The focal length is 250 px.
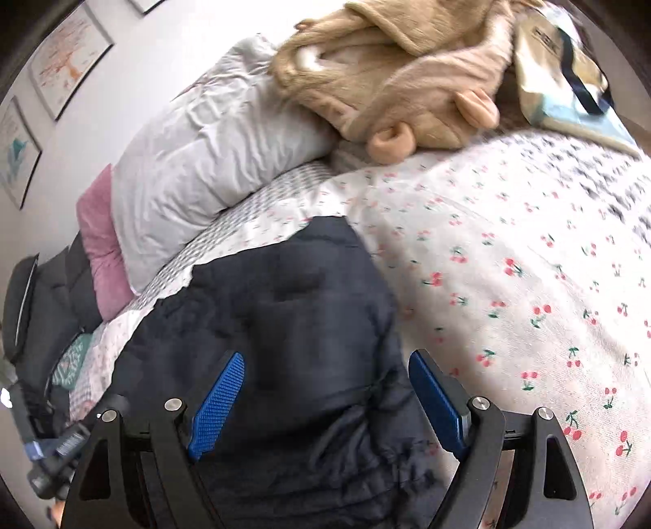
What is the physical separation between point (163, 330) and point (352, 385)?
372 mm

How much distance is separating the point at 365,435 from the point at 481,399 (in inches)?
4.40

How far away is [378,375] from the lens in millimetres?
179

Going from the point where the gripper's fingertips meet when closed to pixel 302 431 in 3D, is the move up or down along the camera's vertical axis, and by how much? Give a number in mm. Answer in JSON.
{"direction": "down", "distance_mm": 80}

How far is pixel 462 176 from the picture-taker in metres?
0.23

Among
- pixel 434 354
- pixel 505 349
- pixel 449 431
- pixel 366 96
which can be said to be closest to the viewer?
pixel 449 431

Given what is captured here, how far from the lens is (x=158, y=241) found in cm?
60.9

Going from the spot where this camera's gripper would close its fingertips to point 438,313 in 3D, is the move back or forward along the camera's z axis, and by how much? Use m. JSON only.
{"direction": "forward", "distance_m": 0.052}

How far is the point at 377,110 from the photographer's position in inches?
12.98

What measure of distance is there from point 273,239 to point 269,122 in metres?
0.39

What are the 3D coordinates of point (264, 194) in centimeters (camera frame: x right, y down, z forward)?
(-15.2, -21.9, 58.8)

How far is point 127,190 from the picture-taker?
1.941ft

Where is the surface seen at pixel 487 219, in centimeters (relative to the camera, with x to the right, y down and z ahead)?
(14.3, -5.5, 18.4)

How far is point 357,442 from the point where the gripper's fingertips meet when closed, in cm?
8.4

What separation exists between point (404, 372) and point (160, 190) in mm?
738

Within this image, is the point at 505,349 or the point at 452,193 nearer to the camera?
the point at 505,349

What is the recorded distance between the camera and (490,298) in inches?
5.91

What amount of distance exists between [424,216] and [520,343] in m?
0.15

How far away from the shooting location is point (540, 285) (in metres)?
0.13

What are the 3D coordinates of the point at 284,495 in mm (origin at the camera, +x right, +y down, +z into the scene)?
(-33, 171, 145)

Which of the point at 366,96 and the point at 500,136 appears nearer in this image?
the point at 500,136

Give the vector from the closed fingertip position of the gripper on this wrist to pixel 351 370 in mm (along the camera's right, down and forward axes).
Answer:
(19, 32, 56)

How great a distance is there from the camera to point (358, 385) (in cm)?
17.8

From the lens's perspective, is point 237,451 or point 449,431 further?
point 237,451

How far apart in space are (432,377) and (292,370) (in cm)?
13.6

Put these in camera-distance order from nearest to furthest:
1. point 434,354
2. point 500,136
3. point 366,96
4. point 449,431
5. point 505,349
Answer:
point 449,431, point 505,349, point 434,354, point 500,136, point 366,96

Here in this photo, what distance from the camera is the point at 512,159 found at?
210mm
